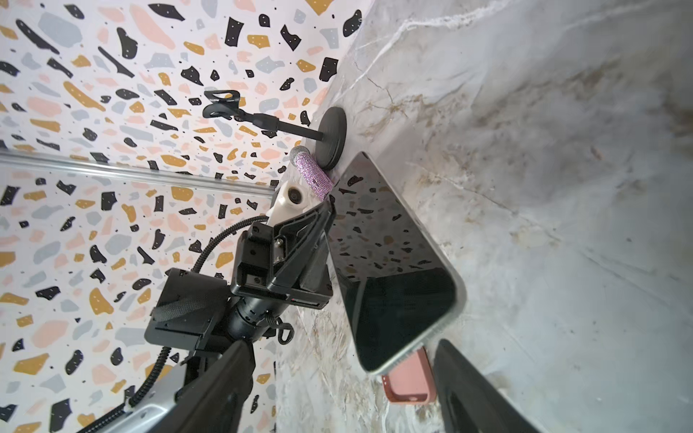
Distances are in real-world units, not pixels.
the spot at [505, 263]–the spot at [260, 254] distance ... 21.1 cm.
the spot at [383, 248]–the spot at [483, 30] distance ... 21.1 cm.
the spot at [521, 68]–the spot at [523, 117] distance ... 3.6 cm.
lens-to-spot at [590, 29] distance ... 15.1 cm.
camera-to-spot at [521, 68] distance ... 18.4 cm.
farther from viewpoint the spot at [260, 254] vs the spot at [523, 117] ... The spot at [260, 254].
the spot at [383, 248] camera range ... 14.9 cm.
